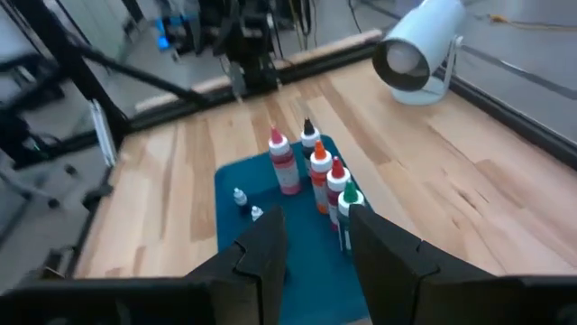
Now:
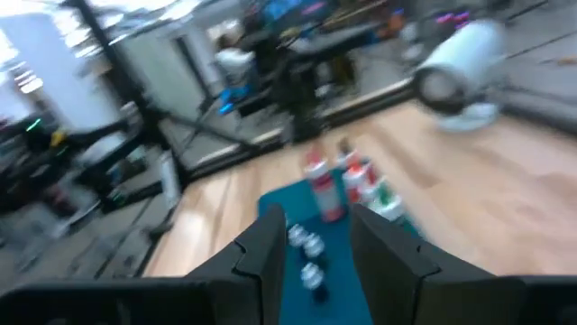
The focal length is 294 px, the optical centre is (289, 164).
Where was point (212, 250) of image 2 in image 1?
[164, 219]
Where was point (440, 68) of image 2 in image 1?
[405, 42]
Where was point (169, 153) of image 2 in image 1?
[96, 103]
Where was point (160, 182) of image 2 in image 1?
[91, 134]
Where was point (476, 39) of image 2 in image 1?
[439, 15]
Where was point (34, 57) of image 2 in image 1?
out of view
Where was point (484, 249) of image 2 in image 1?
[426, 231]
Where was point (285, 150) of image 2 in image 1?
[236, 105]
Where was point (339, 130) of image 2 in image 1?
[294, 87]
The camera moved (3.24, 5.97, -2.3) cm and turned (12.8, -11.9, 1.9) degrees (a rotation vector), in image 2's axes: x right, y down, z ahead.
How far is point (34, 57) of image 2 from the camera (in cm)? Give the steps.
Same point in image 1: out of view, so can't triangulate
Estimated depth ≈ 327.2 cm
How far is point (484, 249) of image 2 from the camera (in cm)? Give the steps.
Same point in image 1: (426, 231)
Lens distortion: small
Without the rotation = (426, 231) rotated by (-12.8, 11.9, -1.9) degrees = (531, 314)
Disparity in y = 314 − 249 = 65 px
Pixels from centre = 314 − 164 = 150 px
Depth = (focal length × move down − pixels from centre × move ahead) ÷ disparity = (294 × 5.97 − 150 × (-2.3)) ÷ 65 = (1755.18 − (-345)) ÷ 65 = 2100.18 ÷ 65 = 32.3 cm
